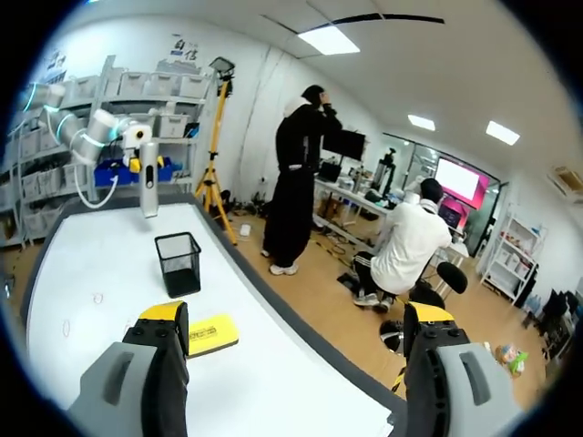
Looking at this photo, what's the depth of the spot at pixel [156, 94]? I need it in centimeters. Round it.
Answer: 111 centimeters
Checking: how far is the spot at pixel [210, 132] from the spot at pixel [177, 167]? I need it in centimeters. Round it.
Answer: 78 centimeters
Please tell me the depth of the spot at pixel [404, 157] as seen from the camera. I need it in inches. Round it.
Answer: 193 inches
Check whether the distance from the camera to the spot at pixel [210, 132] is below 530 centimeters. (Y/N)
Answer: Y
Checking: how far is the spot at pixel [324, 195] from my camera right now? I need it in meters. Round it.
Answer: 3.58 meters
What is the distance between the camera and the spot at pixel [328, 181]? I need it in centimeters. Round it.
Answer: 223 centimeters
